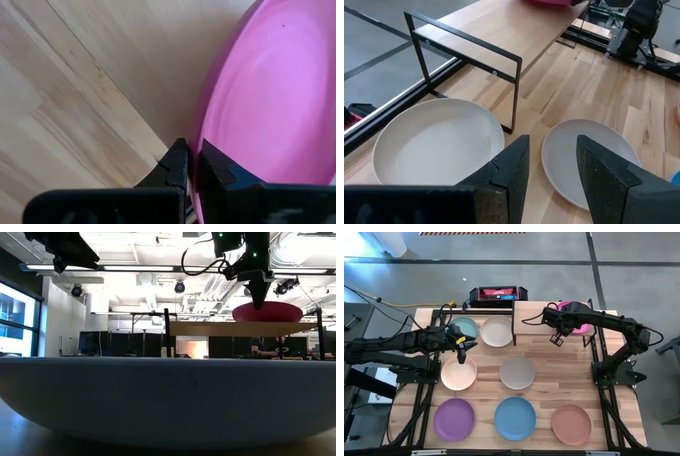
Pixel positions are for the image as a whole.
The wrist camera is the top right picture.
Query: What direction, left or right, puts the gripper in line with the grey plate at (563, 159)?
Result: right
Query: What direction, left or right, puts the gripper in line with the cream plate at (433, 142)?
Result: left
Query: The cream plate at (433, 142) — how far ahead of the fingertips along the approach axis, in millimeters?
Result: 237 mm
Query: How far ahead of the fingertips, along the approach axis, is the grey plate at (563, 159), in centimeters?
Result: 24 cm
